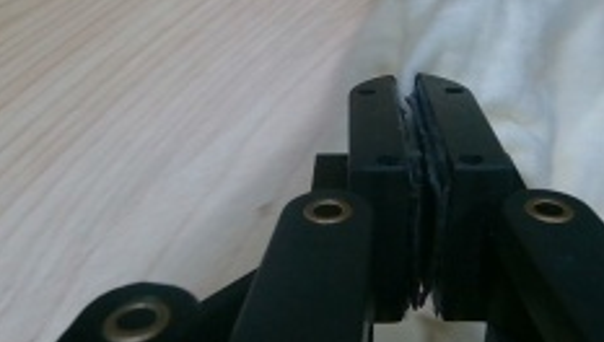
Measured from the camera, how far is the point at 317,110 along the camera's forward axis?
164 millimetres

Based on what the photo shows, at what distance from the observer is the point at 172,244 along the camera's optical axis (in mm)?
151

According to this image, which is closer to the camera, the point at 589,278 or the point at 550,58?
the point at 589,278

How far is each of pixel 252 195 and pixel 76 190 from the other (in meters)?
0.047

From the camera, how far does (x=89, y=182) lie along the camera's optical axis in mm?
158

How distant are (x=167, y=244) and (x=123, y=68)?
56mm

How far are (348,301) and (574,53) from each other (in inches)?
4.36

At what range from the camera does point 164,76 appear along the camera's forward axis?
6.67 inches

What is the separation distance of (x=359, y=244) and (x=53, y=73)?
13.3cm

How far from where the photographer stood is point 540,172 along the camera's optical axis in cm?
13.1

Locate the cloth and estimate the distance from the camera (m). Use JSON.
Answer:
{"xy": [569, 40], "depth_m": 0.139}

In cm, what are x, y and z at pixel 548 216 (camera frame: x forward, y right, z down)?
(7.3, 3.3, 0.6)

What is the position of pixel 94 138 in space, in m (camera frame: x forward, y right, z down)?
(0.163, -0.057, -0.009)

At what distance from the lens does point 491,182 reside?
0.080 meters

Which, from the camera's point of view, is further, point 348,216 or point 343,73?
point 343,73

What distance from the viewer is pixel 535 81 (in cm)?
13.4

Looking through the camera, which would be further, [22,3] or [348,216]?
[22,3]

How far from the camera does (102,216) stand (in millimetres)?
155
